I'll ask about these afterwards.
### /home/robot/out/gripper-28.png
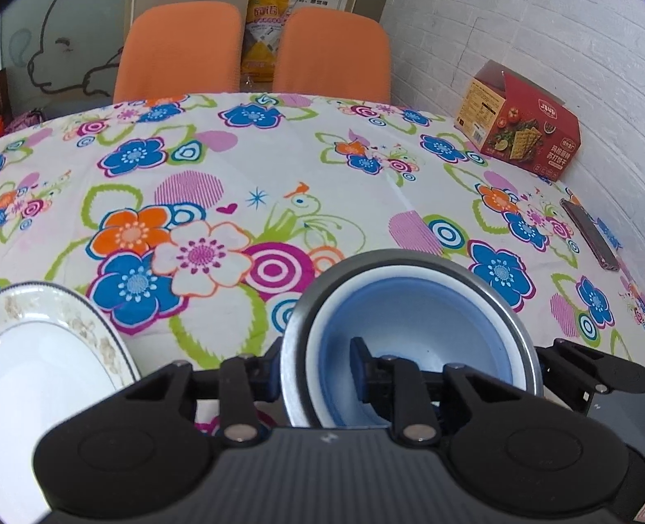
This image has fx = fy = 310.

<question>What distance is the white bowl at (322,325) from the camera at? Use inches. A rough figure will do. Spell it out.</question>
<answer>five inches</answer>
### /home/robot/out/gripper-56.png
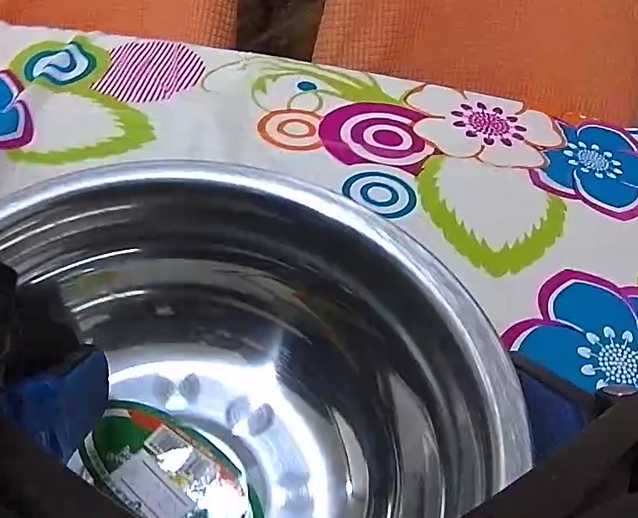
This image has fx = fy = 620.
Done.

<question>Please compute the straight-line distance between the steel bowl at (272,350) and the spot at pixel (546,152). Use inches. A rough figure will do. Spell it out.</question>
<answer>seven inches</answer>
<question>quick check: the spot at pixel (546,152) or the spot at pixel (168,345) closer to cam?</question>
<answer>the spot at pixel (168,345)</answer>
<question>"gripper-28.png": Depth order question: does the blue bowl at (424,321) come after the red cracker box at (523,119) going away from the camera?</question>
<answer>no</answer>
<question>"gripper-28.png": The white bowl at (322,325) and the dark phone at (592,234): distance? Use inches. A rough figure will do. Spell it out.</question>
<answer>twenty inches</answer>
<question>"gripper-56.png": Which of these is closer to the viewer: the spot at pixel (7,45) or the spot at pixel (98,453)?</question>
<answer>the spot at pixel (98,453)</answer>
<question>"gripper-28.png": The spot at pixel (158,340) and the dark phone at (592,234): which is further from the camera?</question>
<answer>the dark phone at (592,234)</answer>
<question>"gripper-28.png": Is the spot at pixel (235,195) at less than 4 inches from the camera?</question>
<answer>no</answer>
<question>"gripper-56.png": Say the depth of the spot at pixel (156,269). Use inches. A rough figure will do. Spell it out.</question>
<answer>six inches</answer>
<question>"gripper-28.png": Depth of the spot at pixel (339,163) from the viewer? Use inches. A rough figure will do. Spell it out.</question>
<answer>twelve inches</answer>
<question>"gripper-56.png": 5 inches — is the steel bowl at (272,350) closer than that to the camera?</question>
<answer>no</answer>
